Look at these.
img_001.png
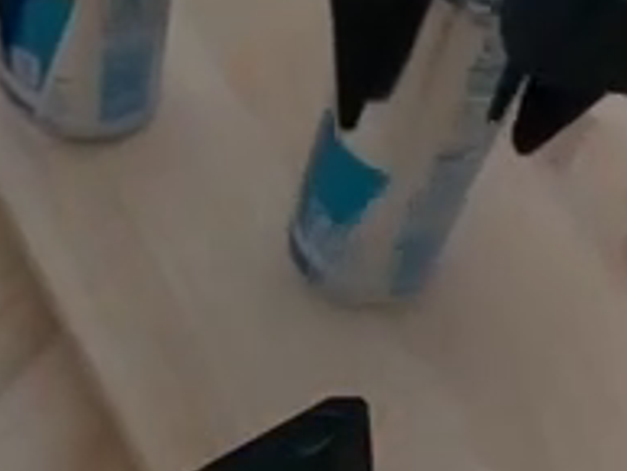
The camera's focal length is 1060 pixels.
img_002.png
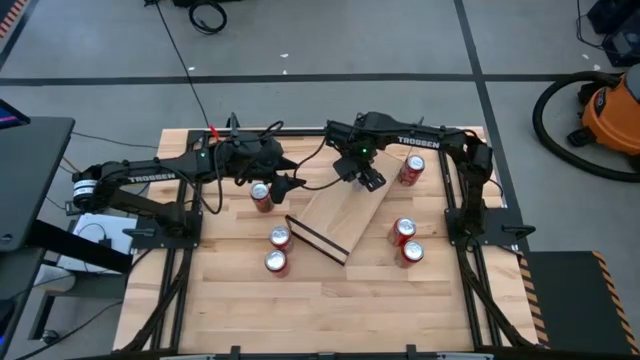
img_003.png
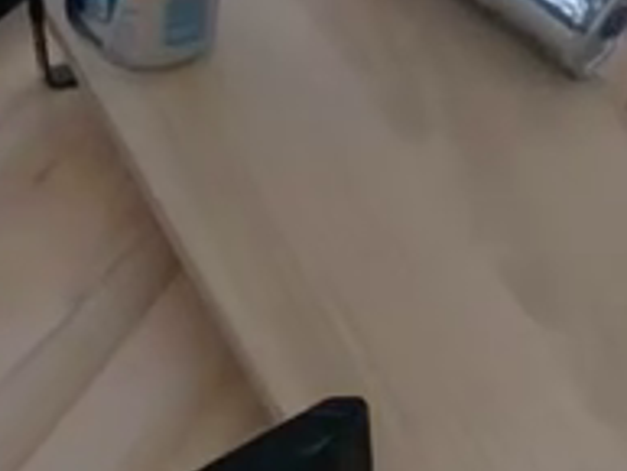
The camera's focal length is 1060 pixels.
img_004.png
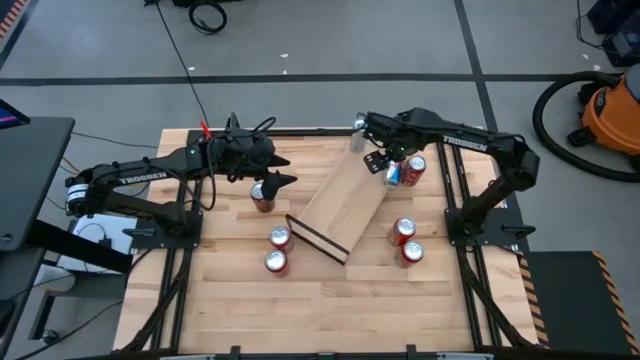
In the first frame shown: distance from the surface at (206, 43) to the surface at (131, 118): 6.6 cm
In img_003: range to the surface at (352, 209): 39.3 cm
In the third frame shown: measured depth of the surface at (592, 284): 38.6 cm
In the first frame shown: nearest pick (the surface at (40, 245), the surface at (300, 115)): the surface at (40, 245)
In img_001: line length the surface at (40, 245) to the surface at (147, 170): 4.8 cm
